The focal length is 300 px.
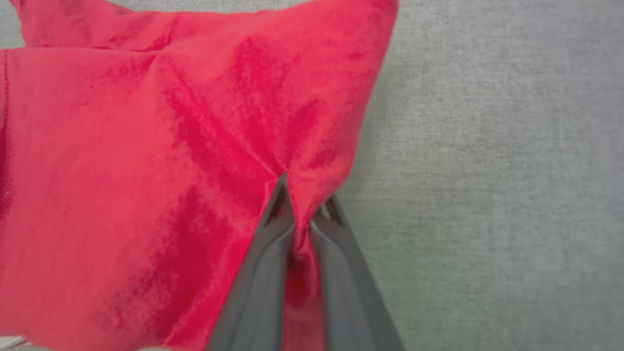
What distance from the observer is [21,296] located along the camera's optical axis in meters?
0.141

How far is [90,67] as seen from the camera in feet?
0.476

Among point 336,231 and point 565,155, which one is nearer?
point 336,231

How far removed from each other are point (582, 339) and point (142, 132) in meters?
0.217

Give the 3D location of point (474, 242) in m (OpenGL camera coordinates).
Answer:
(0.071, -0.029, -0.131)

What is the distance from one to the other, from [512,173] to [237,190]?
123 mm

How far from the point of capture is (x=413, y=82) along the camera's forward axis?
0.143 m

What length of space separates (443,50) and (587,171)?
8.4 centimetres

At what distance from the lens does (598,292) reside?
12.4 centimetres

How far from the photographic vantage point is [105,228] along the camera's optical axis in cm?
13.7

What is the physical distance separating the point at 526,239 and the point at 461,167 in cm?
4.0

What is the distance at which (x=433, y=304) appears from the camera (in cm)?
13.1

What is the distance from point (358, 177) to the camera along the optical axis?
5.45 inches

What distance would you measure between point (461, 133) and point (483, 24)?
5.9cm

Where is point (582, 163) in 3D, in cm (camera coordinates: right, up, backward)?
(12.0, 0.5, -13.1)

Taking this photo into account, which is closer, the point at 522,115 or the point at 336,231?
the point at 336,231

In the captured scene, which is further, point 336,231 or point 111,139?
point 111,139

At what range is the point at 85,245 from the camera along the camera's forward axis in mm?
135

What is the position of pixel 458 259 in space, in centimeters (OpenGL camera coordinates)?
(6.4, -3.6, -13.1)

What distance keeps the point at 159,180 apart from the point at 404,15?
14.8 cm

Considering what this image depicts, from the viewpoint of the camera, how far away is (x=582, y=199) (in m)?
0.129
